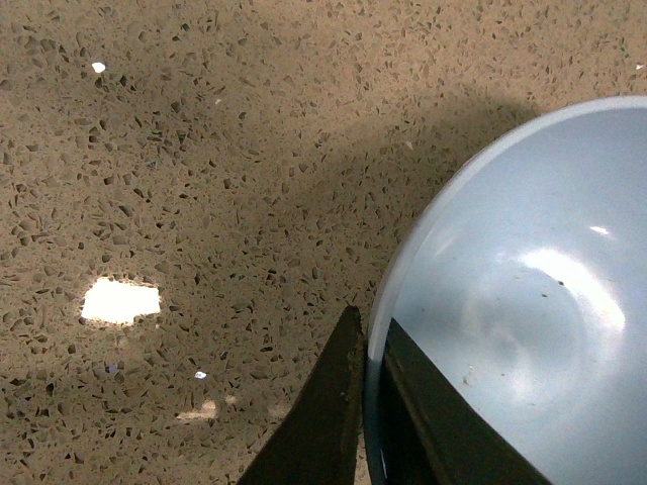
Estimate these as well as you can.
1. Which of the surface at 103,256 and the surface at 412,241 is at the front, depth-wise?
The surface at 412,241
2. Say the depth of the surface at 109,356.
Around 11.0 cm
3. Please report the distance between the lens and the surface at 277,74.
Around 11.9 cm
4. Checking: how far is the surface at 107,132 from my camera right now?
Around 10.6 cm
5. What distance separates the surface at 20,420 from the surface at 109,356?
Around 2.6 cm
6. How far from the camera would you say the surface at 20,420 is?
Around 10.4 cm
